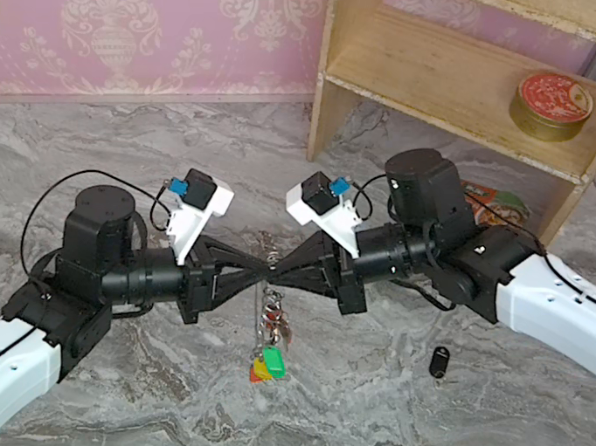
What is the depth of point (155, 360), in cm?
90.4
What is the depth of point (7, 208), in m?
1.078
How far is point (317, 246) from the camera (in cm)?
68.7
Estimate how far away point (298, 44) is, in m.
1.172
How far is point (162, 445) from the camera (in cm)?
83.3
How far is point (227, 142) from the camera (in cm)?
116.6
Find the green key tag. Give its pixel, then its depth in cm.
(274, 365), 72.9 cm
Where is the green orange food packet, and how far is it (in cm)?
(495, 207), 105.4 cm
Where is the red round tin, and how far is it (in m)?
(545, 106), 0.876 m
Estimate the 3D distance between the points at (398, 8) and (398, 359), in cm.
57.6
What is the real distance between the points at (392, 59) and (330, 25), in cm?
14.1
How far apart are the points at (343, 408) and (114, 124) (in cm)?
63.2
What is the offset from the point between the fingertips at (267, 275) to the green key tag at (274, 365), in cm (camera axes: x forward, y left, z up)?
0.4, -0.8, -10.2
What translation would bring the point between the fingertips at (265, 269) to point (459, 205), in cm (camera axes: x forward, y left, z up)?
-9.0, -18.4, 7.7
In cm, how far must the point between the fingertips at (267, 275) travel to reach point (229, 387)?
24.5
